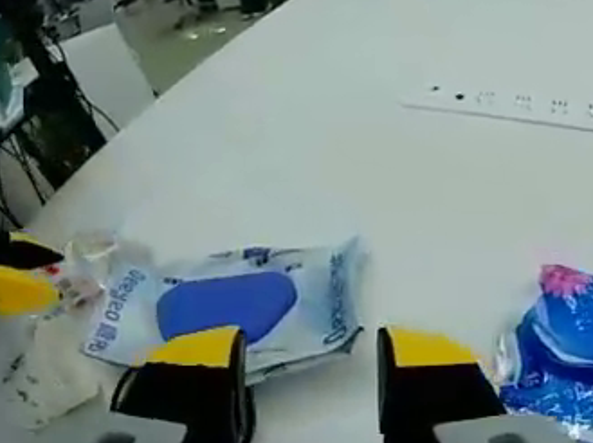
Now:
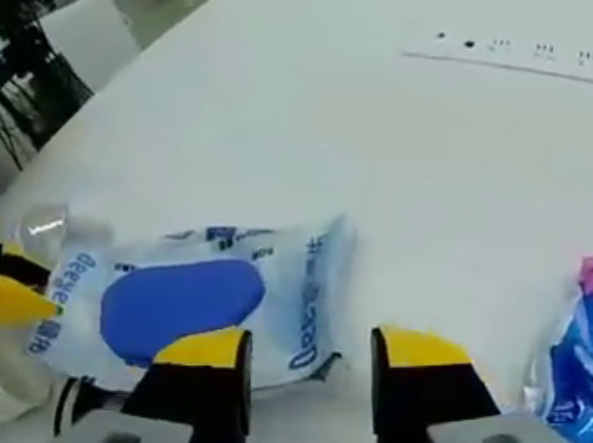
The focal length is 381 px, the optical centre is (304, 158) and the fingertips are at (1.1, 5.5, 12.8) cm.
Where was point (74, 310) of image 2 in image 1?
[130, 316]
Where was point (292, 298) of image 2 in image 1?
[321, 301]
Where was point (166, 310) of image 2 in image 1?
[213, 314]
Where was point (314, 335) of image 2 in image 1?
[341, 320]
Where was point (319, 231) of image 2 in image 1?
[339, 249]
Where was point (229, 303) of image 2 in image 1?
[267, 307]
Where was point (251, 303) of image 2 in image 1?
[285, 306]
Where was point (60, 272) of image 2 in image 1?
[114, 285]
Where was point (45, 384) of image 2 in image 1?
[95, 380]
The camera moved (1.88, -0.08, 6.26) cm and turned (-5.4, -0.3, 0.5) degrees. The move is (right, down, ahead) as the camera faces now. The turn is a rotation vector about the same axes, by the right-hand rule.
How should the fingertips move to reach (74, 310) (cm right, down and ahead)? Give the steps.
Match in image 1: (130, 316)
Lens distortion: too large to triangulate
Depth by eye ≈ 20.5 cm
Right of the camera ≈ -15.3 cm
Down from the camera ≈ 10.2 cm
From the fingertips = (right, down, depth) - fingertips = (-15.3, 10.2, 20.5) - (1.1, 5.5, 12.8) = (-16.4, 4.7, 7.7) cm
Between the fingers? no
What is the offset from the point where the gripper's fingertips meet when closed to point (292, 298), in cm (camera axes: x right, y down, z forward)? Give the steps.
Match in image 1: (321, 301)
Lens distortion: too large to triangulate
Depth by eye ≈ 17.5 cm
Right of the camera ≈ -0.5 cm
Down from the camera ≈ 6.8 cm
From the fingertips = (right, down, depth) - fingertips = (-0.5, 6.8, 17.5) - (1.1, 5.5, 12.8) = (-1.6, 1.3, 4.7) cm
Between the fingers? no
